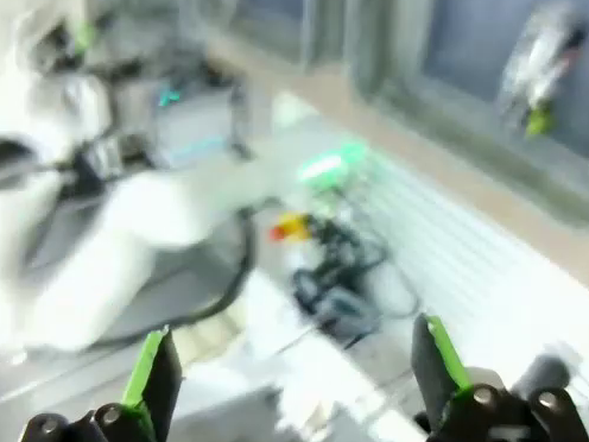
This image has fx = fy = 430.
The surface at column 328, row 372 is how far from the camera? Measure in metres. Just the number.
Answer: 1.028
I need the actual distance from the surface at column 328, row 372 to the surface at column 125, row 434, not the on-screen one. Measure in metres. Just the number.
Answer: 1.004
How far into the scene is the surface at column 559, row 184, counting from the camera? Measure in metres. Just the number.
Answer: 0.348
